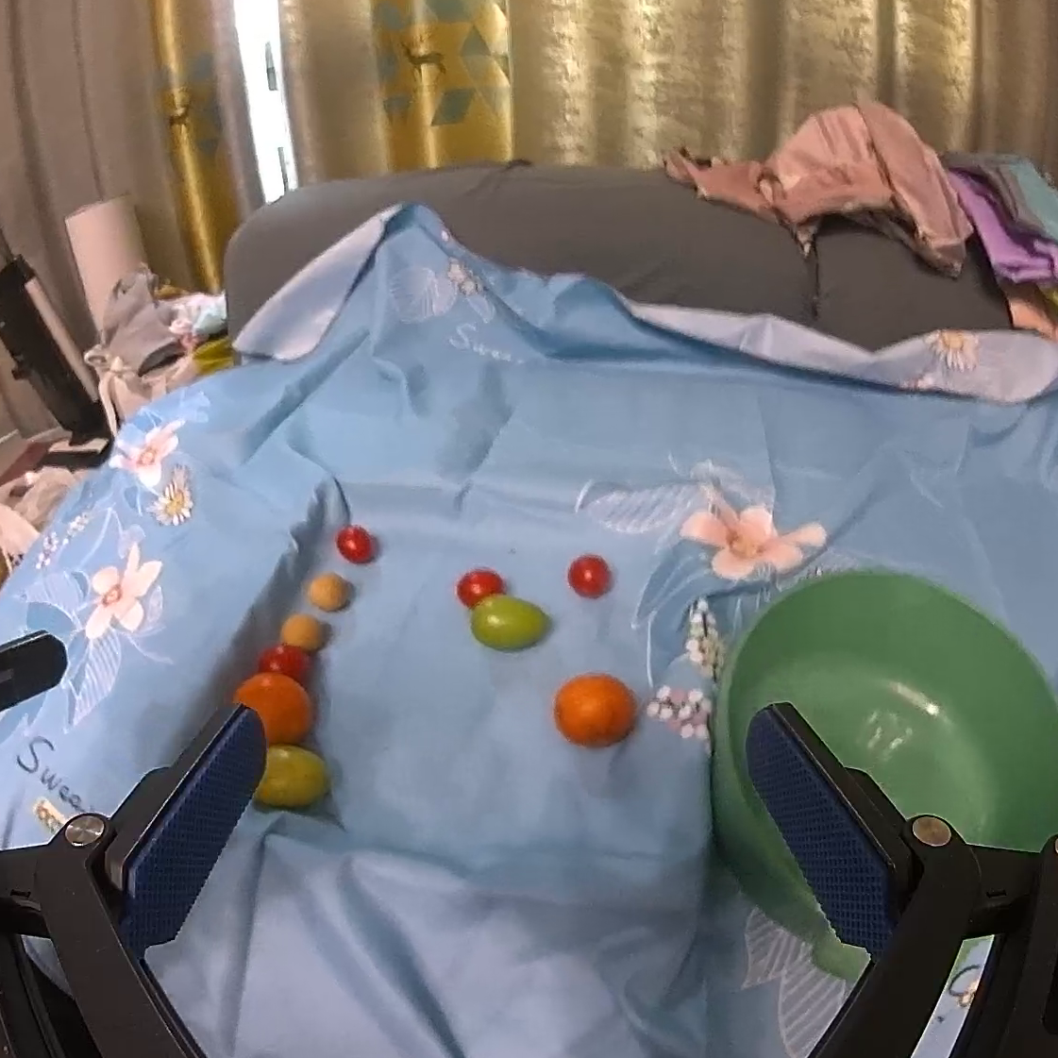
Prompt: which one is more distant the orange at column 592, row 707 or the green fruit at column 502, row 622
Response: It would be the green fruit.

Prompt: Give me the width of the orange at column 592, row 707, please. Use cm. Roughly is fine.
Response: 4 cm, roughly.

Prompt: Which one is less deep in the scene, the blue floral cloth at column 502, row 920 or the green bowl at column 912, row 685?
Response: The blue floral cloth, by the look of it.

